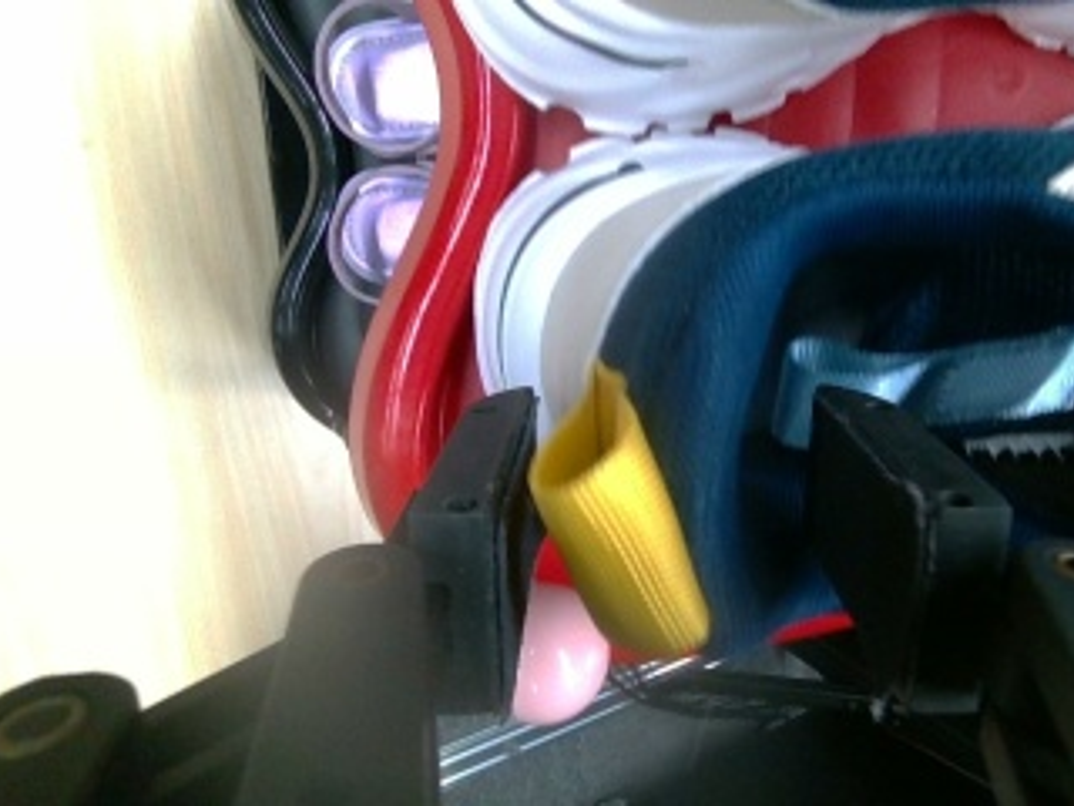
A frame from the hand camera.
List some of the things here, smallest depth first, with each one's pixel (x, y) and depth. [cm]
pink plastic object: [565, 659]; 15.9 cm
black plastic tray: [317, 324]; 35.4 cm

